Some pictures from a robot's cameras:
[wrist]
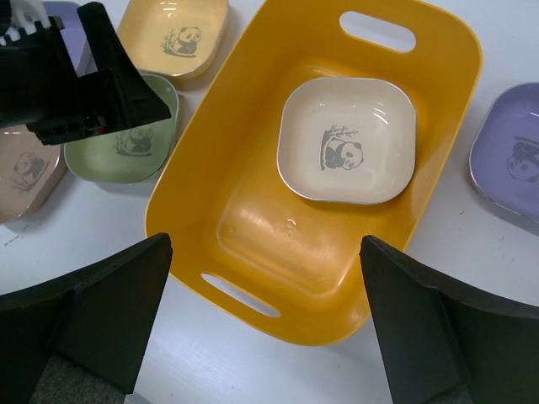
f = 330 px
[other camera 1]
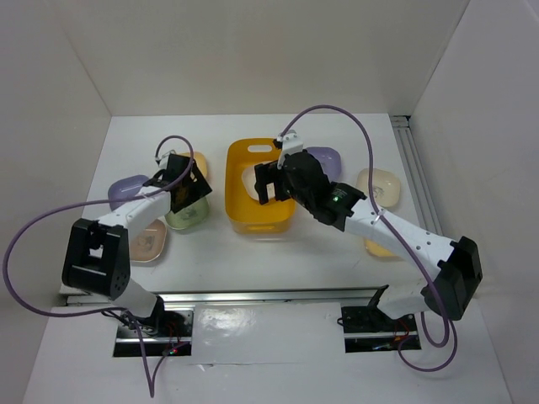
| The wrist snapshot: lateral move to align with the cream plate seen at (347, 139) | 0.09 metres to the right |
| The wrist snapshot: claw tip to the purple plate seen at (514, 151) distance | 0.35 metres |
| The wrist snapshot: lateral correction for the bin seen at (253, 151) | left |
